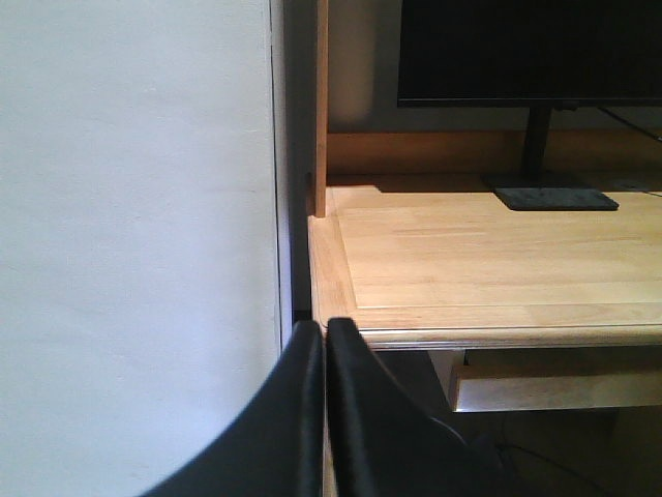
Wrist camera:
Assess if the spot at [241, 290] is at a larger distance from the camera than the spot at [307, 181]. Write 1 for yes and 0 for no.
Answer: 0
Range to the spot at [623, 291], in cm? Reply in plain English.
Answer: Looks like 58.3cm.
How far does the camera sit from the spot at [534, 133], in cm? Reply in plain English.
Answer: Close to 90.1cm.
